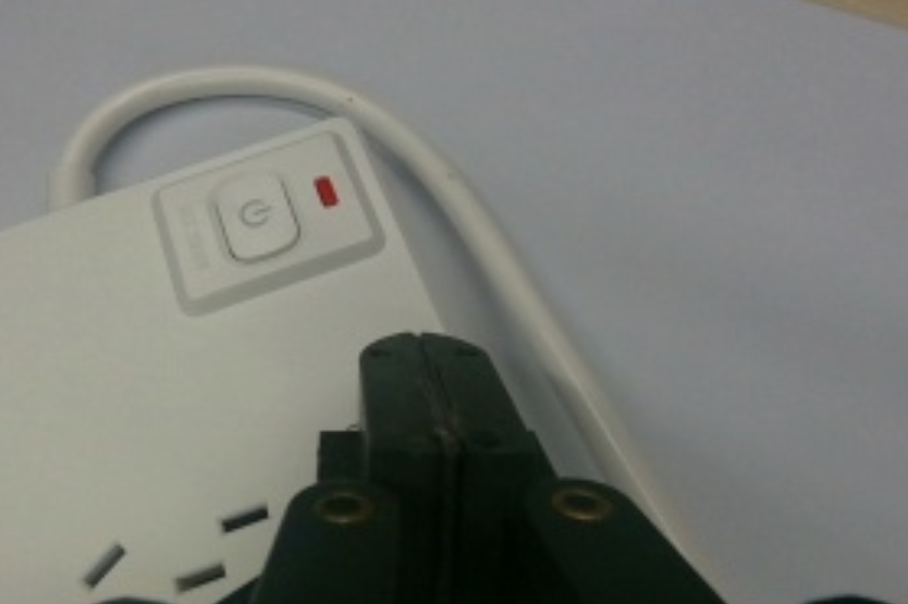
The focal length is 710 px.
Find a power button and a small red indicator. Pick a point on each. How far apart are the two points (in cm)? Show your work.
Power button: at (253, 197), depth: about 13.1 cm
Small red indicator: at (324, 184), depth: about 13.2 cm
Difference across the image: about 1.3 cm
Depth difference = 13.2 - 13.1 = 0.1 cm
Total distance = sqrt(difference across the image^2 + depth difference^2) = sqrt(1.3^2 + 0.1^2) = 1.3 cm
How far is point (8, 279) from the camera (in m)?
0.132
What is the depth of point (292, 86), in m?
0.169
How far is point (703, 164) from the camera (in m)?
0.159
